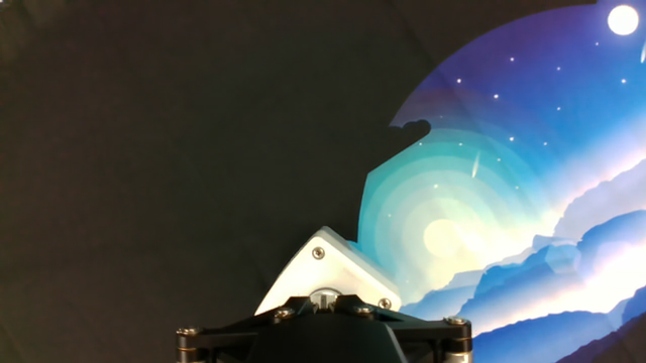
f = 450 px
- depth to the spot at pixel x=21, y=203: 0.378 metres
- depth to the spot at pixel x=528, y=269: 0.351 metres
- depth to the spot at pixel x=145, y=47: 0.369 metres
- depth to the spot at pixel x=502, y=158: 0.351 metres
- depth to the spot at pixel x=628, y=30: 0.343 metres
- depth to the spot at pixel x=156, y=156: 0.370 metres
